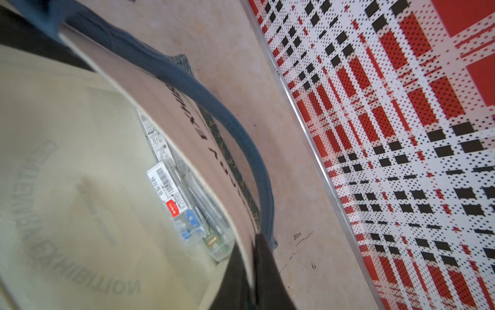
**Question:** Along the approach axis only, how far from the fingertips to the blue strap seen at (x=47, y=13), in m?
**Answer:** ~0.027 m.

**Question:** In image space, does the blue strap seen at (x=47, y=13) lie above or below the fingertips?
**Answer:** Above.

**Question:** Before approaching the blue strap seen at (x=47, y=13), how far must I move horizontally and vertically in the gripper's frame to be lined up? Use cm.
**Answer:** Left: 8.6 cm, then up: 10.4 cm.

